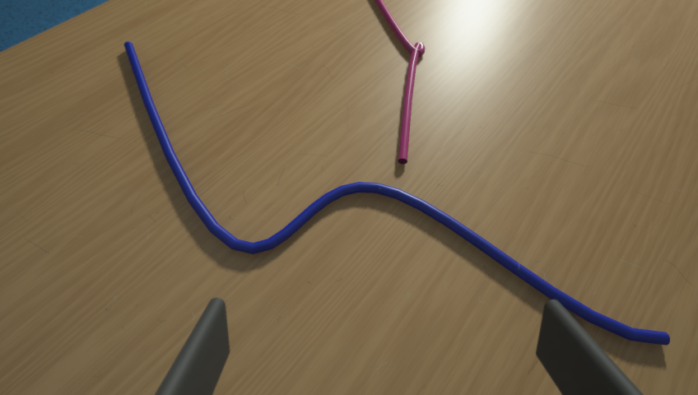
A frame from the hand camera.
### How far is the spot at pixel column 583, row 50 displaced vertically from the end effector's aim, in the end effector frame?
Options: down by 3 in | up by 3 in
up by 3 in

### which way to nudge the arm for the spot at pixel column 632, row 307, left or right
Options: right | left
right

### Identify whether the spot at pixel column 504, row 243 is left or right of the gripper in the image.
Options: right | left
right

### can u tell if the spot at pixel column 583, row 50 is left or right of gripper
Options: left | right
right

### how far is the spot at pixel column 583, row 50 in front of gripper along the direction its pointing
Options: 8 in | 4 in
8 in

